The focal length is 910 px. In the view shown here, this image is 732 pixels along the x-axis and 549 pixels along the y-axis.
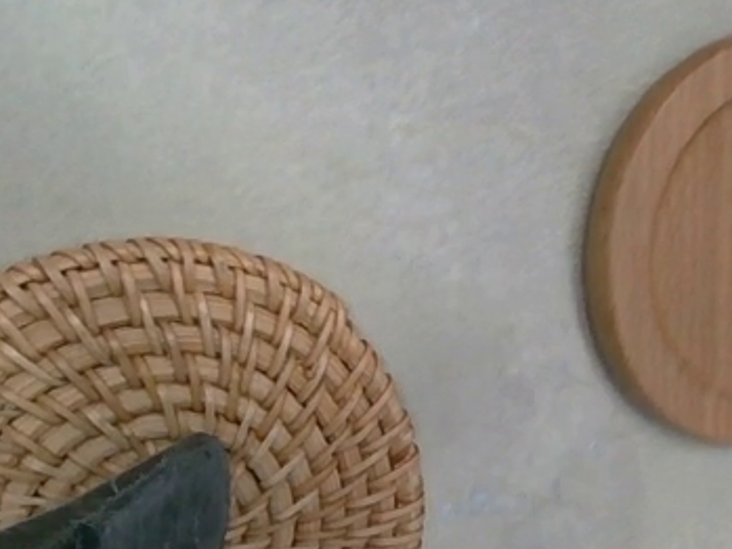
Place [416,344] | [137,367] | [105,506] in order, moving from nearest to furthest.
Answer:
[105,506] < [137,367] < [416,344]

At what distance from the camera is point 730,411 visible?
0.190 metres

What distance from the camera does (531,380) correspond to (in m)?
0.182

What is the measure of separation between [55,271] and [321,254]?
43 mm

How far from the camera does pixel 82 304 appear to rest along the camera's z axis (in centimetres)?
14.9

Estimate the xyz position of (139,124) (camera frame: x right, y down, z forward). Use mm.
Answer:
(-35, -23, 153)

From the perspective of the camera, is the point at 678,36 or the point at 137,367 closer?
the point at 137,367

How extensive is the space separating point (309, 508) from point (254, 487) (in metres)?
0.010

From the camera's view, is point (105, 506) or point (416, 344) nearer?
point (105, 506)

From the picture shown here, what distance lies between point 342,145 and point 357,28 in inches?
0.78

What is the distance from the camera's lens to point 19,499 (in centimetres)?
14.9

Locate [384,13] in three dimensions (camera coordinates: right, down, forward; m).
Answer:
(0.004, -0.045, 0.163)

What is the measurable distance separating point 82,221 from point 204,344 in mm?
27

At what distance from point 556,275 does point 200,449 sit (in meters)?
0.078

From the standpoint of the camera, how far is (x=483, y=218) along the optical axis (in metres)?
0.173

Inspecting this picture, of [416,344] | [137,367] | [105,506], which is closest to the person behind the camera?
[105,506]

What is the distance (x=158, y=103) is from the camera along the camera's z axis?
0.154 metres

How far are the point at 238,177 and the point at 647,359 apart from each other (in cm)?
8.8

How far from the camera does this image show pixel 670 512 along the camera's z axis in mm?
198

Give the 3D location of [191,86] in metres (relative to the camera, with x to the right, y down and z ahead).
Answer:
(-0.027, -0.030, 0.155)

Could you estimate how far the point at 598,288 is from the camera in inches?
7.00

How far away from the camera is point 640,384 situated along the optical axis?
181 mm
